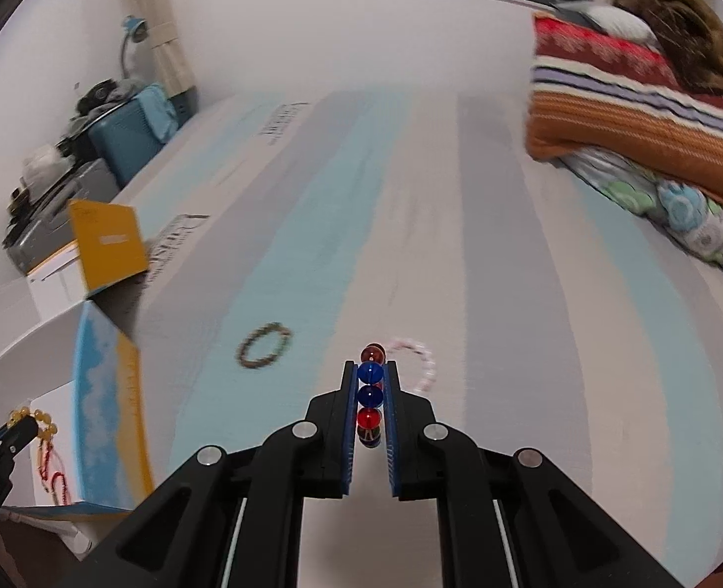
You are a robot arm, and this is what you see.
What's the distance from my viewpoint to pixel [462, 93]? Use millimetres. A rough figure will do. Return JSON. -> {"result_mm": 833}
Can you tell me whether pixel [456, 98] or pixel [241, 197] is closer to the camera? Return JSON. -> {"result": "pixel [241, 197]"}
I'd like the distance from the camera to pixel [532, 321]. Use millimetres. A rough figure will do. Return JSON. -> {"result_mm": 336}
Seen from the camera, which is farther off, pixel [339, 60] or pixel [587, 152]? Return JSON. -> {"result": "pixel [339, 60]"}
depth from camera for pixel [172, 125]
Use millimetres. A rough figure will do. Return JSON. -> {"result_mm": 932}
